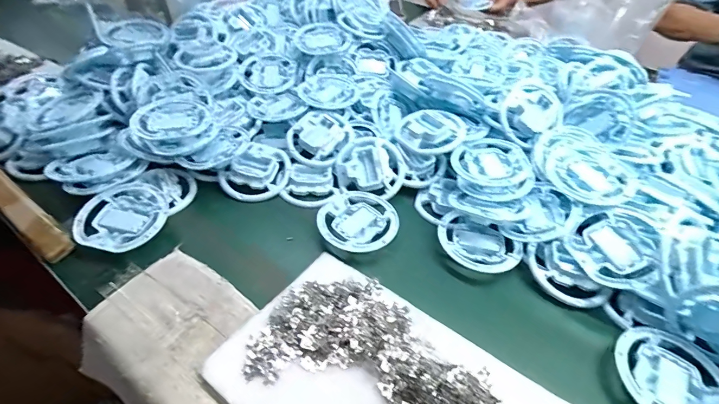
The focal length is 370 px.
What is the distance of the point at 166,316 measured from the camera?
1.268 feet

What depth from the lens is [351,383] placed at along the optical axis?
1.147 feet

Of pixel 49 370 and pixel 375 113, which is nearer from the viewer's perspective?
pixel 375 113

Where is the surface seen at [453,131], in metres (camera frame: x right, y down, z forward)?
(0.137, -0.104, 0.537)

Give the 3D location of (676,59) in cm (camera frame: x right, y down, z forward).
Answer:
(99.9, -44.9, 115.0)

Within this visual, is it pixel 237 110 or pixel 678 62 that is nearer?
pixel 237 110

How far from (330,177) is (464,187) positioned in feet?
0.649

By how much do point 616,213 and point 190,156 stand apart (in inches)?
22.70

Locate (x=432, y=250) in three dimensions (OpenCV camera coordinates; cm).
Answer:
(9.6, 6.4, 48.2)

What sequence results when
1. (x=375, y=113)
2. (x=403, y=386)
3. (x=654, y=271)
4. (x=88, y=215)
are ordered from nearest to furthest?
(x=403, y=386) < (x=654, y=271) < (x=88, y=215) < (x=375, y=113)

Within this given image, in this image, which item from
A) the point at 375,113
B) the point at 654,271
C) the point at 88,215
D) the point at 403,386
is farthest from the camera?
the point at 375,113

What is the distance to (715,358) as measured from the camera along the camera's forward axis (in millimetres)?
386

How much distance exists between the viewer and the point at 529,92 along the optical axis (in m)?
0.558

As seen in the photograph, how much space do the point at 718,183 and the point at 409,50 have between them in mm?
540

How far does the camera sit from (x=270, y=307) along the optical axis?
395 millimetres

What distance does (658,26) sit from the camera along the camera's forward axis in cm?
96.8

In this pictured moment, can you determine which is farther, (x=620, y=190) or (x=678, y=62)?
(x=678, y=62)

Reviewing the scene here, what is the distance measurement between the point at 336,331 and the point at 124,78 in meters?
0.568

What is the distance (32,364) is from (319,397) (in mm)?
622

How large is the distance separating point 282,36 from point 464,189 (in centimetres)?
52.6

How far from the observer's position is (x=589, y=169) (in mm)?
503

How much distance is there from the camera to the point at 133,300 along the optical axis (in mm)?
402

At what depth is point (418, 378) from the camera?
1.142ft
